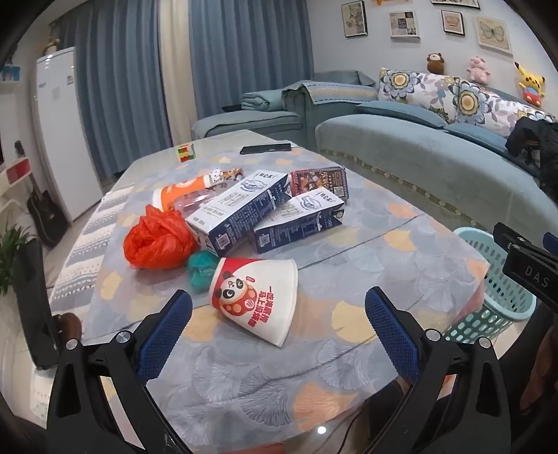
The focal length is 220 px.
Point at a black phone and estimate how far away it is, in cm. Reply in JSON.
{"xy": [265, 148], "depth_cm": 64.7}
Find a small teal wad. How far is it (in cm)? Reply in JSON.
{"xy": [202, 267], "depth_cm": 21.5}
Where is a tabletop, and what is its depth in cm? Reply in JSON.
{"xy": [366, 265], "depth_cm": 23.2}
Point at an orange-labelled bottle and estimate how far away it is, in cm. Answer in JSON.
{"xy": [179, 188], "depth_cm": 36.0}
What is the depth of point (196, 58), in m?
1.57
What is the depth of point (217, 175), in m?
0.44
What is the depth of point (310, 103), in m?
1.21
